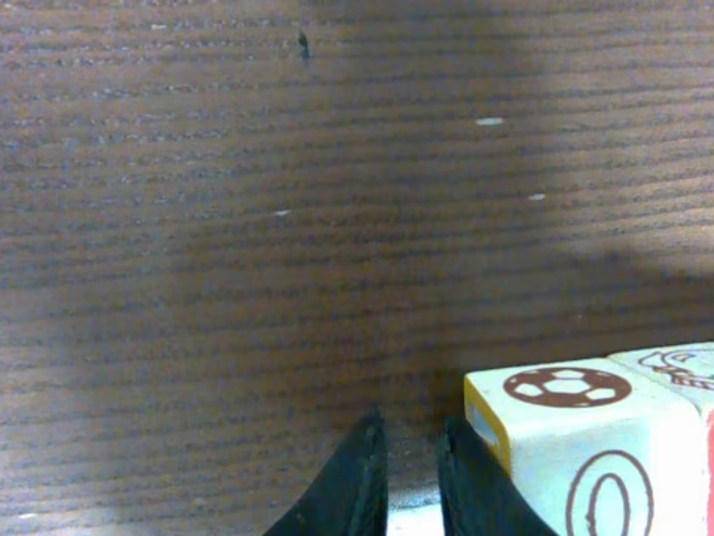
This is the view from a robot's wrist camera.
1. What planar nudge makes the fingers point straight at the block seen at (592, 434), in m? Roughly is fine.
right: 0.03 meters, up: 0.02 meters
